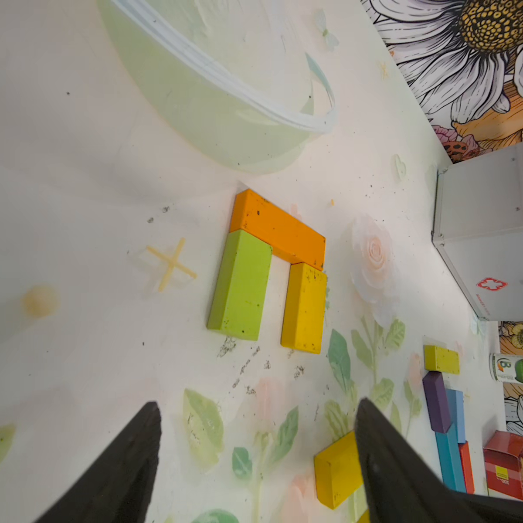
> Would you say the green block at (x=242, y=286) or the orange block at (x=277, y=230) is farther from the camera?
the orange block
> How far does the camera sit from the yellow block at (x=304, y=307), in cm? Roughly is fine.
about 22 cm
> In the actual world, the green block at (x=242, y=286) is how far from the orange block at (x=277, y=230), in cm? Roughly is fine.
about 5 cm
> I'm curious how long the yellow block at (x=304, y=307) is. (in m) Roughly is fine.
about 0.06 m
